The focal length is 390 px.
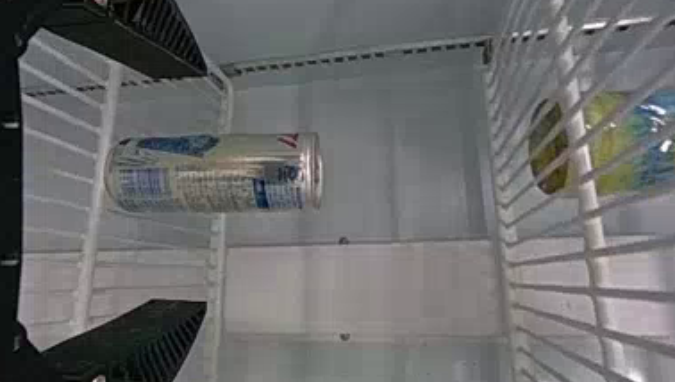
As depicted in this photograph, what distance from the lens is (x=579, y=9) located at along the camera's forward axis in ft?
1.06

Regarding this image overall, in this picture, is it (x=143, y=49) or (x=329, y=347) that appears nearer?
(x=143, y=49)

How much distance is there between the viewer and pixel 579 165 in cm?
18.4

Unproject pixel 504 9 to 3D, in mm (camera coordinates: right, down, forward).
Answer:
(140, -153, 319)

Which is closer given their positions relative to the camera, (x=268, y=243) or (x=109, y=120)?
(x=109, y=120)

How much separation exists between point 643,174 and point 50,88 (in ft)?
1.97

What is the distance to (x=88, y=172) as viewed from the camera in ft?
1.58

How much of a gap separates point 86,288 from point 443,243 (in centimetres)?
28.1

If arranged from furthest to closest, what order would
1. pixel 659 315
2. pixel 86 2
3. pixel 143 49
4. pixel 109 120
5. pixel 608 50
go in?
1. pixel 608 50
2. pixel 659 315
3. pixel 109 120
4. pixel 143 49
5. pixel 86 2

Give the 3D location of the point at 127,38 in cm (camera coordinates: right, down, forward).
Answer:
(-7.1, -5.2, 13.1)

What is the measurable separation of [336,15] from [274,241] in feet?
0.76

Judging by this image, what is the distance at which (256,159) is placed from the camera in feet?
0.79

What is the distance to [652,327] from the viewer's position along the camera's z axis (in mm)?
313

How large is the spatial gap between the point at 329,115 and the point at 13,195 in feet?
1.20

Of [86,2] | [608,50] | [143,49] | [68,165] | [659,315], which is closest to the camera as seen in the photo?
[86,2]

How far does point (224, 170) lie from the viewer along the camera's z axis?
0.24 m

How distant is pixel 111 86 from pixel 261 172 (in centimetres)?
12.0

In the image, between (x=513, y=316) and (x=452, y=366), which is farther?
(x=452, y=366)

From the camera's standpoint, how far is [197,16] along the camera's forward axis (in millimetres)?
338

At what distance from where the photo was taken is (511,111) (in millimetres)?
324

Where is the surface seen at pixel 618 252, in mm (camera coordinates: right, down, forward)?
(113, 25, 152)

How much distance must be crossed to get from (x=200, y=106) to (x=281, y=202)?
0.811 feet

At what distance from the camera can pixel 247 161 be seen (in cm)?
24.2
